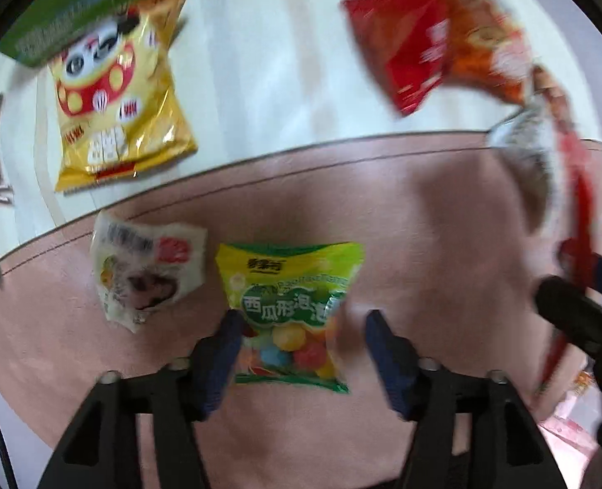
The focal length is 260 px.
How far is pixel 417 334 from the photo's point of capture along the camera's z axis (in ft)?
0.49

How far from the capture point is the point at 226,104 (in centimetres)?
11.2

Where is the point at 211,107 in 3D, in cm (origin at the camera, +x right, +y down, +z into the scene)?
(-4.4, -6.8, 11.1)

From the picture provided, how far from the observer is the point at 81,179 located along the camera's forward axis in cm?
10.1

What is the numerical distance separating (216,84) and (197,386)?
13.0 cm

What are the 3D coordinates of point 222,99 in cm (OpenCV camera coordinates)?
(-3.9, -7.2, 11.1)

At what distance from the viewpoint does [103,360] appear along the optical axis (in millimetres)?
133

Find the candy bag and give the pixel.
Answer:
[289, 313]

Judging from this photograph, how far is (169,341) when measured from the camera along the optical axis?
133mm

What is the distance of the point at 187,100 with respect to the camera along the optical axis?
108mm

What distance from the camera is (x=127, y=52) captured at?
0.08 m

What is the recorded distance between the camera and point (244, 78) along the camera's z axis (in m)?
0.11
